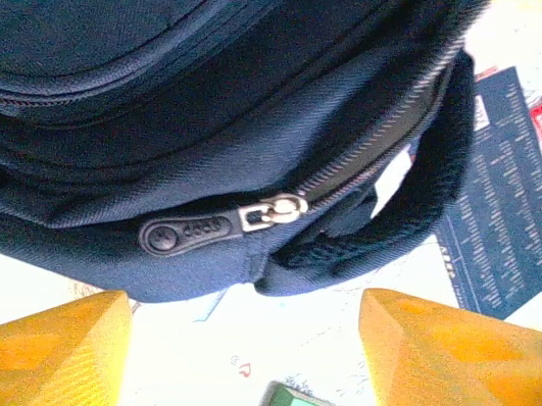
Taking x as the pixel column, increasing rightward, which object would argmin over x return: the zipper track at (435, 64) or the partly zipper at (165, 237)?
Answer: the partly zipper
If every pixel's x is replaced by image width minus x, does the zipper track at (435, 64) then sit to the right or left of the partly zipper at (165, 237)?
Answer: left
